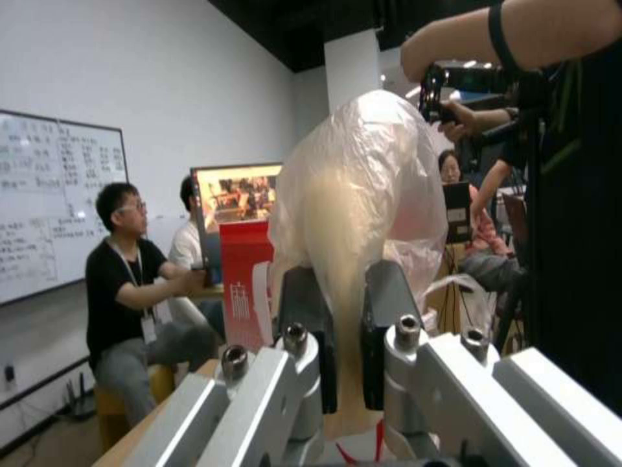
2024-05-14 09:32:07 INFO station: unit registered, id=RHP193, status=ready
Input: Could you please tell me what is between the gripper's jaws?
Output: A translucent plastic bag is between the gripper's jaws.
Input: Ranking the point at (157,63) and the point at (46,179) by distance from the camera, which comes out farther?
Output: the point at (157,63)
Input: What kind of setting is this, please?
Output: An indoor office or workspace
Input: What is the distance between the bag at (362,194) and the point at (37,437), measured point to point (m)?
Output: approx. 3.03 metres
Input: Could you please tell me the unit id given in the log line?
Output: RHP193
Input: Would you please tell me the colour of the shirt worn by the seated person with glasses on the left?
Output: The shirt is black.
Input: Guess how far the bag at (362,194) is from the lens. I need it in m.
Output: approx. 0.11 metres
